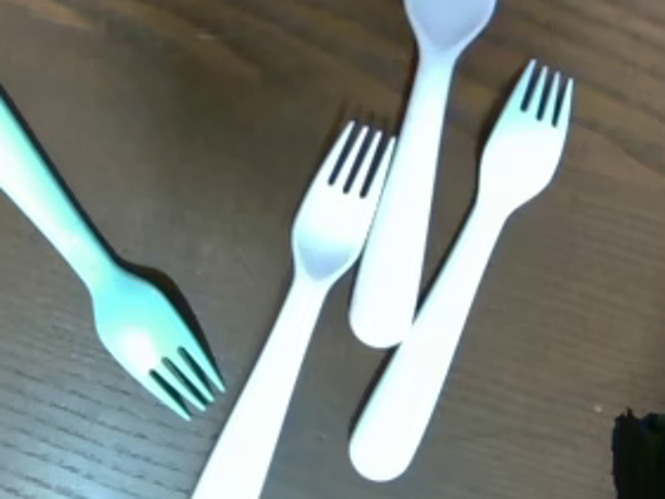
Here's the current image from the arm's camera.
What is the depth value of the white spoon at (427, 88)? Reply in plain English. Roughly 27.8 centimetres.
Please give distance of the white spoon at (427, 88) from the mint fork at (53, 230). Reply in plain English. 14.2 centimetres or so.
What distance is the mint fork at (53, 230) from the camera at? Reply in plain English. Looks like 25.8 centimetres.
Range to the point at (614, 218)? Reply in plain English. It's roughly 29.2 centimetres from the lens.
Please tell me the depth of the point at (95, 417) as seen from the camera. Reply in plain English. Approximately 26.3 centimetres.
